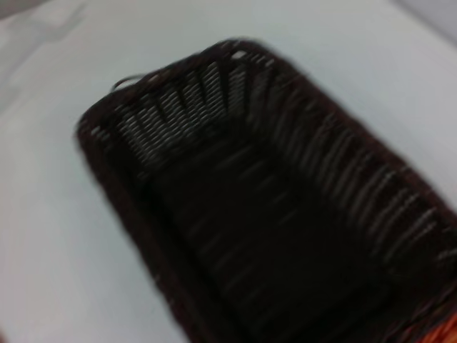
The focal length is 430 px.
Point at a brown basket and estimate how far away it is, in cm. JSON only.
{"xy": [271, 222], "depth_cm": 39.9}
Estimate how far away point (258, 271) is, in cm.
37.4
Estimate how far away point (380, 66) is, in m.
0.497
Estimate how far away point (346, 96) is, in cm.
47.8
